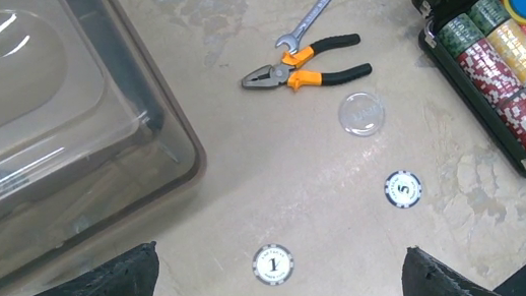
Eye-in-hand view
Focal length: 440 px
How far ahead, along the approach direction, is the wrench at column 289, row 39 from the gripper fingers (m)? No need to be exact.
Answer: 0.36m
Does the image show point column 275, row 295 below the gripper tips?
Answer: yes
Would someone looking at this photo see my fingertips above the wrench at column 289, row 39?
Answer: no
